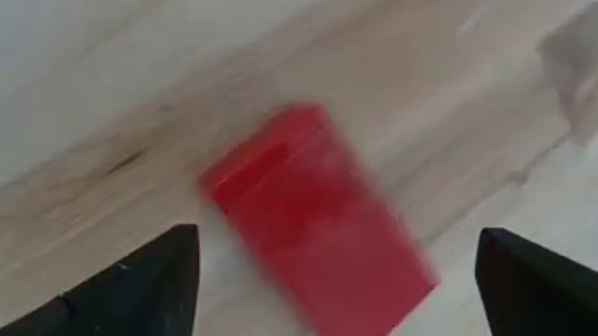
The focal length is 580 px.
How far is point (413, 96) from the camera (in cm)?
16.4
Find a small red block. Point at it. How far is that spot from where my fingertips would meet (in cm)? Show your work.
Where the fingertips would meet: at (342, 250), depth ≈ 10.9 cm
Small red block: at (317, 230), depth ≈ 14.7 cm
Forward = object depth - fingertip depth = 14.7 - 10.9 = 3.8 cm
Right of the fingertips ≈ -0.3 cm
Down from the fingertips ≈ 0.1 cm
Total distance = sqrt(forward^2 + right^2 + down^2) = sqrt(3.8^2 + (-0.3)^2 + 0.1^2) = 3.8 cm
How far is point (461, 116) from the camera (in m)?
0.171
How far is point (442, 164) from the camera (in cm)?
17.0
